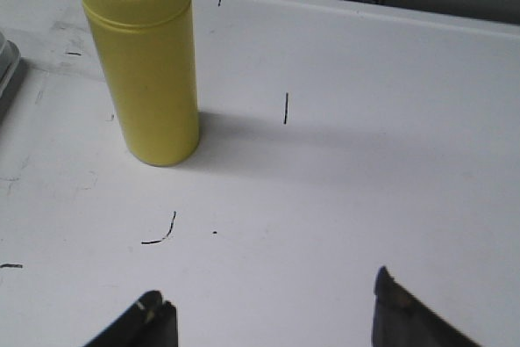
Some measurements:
In the gripper's own frame, the tall yellow plastic squeeze bottle @ x=142, y=37's up/down displacement from the approach line is 0.07 meters up.
The axial distance from the jaws to the tall yellow plastic squeeze bottle @ x=142, y=37 is 0.17 meters.
The left-right offset of the tall yellow plastic squeeze bottle @ x=142, y=37 with respect to the end effector is 0.07 meters to the left.
